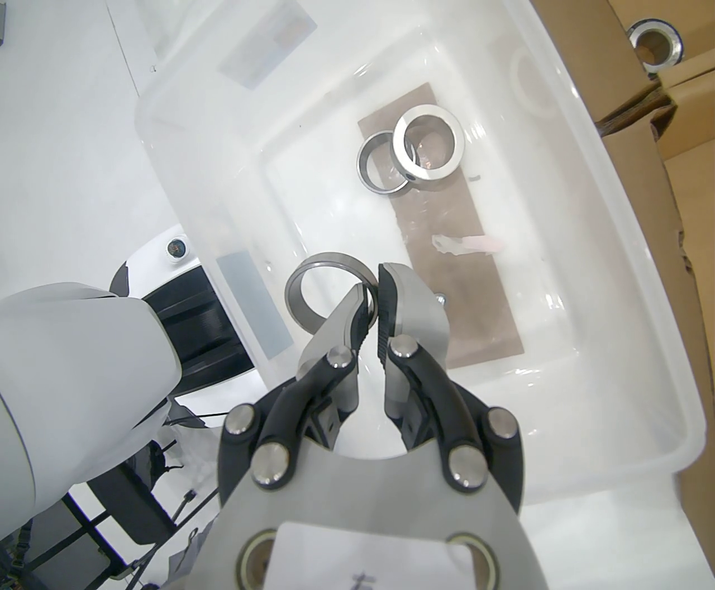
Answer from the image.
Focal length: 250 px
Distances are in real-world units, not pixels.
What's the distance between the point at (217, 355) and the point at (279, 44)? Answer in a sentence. It's about 0.725 meters.
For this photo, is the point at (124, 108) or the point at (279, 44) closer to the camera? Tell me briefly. Closer: the point at (279, 44)
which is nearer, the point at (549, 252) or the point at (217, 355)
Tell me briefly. The point at (549, 252), it seems.
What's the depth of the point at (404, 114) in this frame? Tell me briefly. Looks like 0.184 meters.
